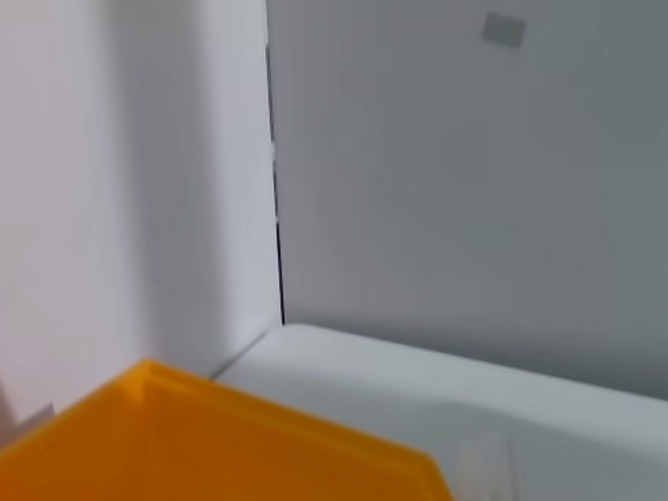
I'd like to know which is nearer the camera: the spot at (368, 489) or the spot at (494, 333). The spot at (368, 489).
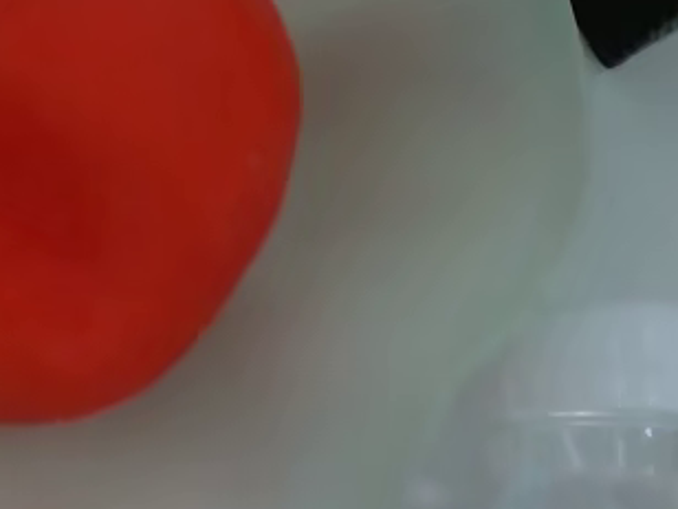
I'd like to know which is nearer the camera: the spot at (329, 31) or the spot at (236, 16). The spot at (236, 16).
